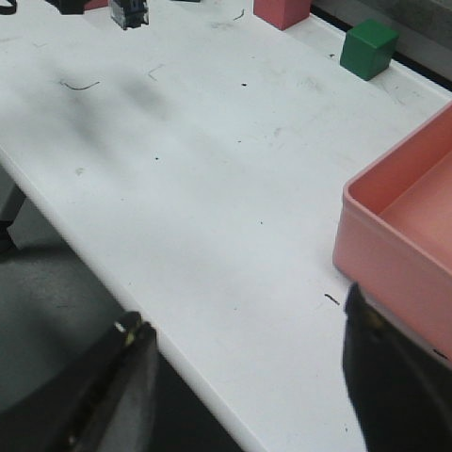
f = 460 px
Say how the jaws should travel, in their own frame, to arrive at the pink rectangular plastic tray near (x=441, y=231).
right: 19.4 centimeters / down: 10.5 centimeters / forward: 32.8 centimeters

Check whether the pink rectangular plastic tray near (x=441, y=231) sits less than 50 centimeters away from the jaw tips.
yes

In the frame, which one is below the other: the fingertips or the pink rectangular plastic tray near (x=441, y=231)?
the fingertips

